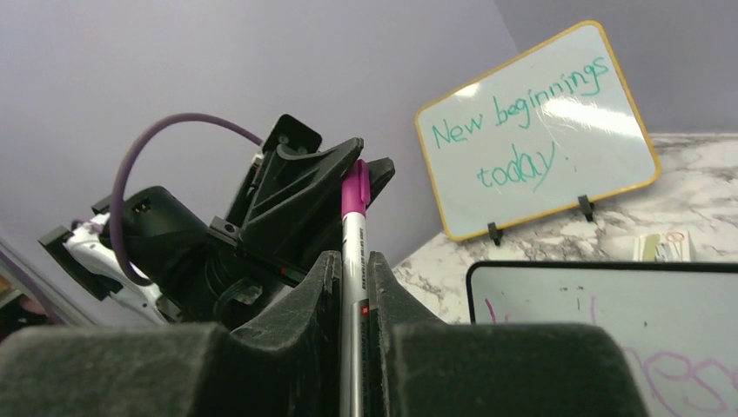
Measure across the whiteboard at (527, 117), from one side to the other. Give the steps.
True size ~ 27.3 cm
Edges: (511, 61), (556, 211)
Apparent size = sqrt((556 - 511)**2 + (211 - 61)**2) = 157 px
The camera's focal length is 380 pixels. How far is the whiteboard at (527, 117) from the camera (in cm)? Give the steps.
Depth = focal length * true size / apparent size = 380 * 27.3 / 157 = 66.1 cm
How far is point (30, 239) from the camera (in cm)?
64.5
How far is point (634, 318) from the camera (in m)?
0.240
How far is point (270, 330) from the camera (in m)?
0.080
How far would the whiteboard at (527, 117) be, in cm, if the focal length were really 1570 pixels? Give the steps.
Depth = focal length * true size / apparent size = 1570 * 27.3 / 157 = 273.0 cm
